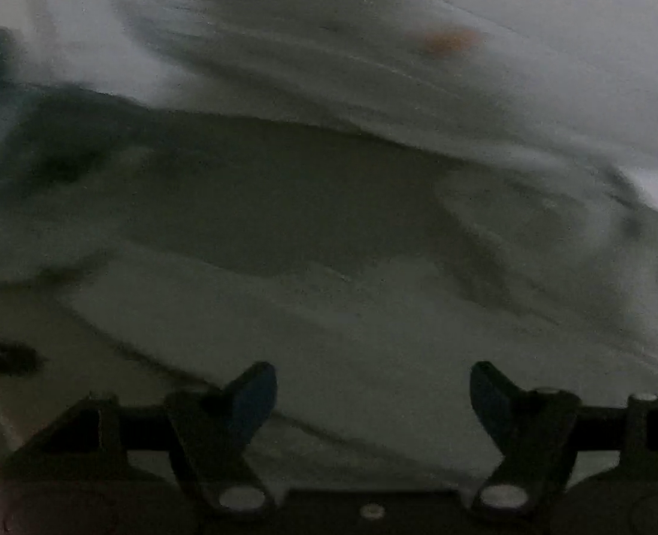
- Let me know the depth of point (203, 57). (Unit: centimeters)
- 57.3 cm
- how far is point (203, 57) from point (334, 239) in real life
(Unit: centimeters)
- 38.1 cm
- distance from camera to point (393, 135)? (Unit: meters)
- 0.531 m
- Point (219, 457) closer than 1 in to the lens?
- nope
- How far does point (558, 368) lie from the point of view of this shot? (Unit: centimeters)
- 26.2 cm
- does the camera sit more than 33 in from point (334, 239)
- nope
